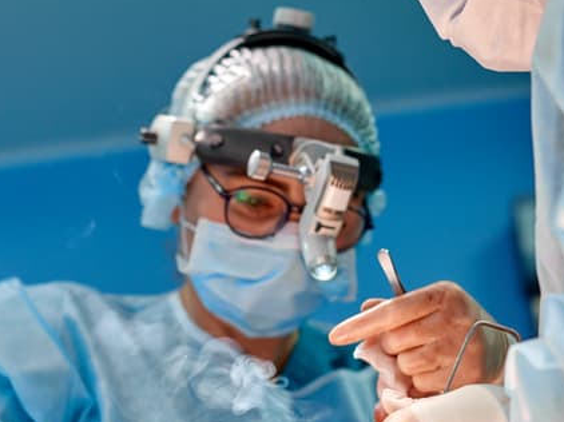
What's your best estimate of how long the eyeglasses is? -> I'd put the eyeglasses at 0.15 meters.
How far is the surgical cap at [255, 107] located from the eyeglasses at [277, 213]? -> My estimate is 0.09 meters.
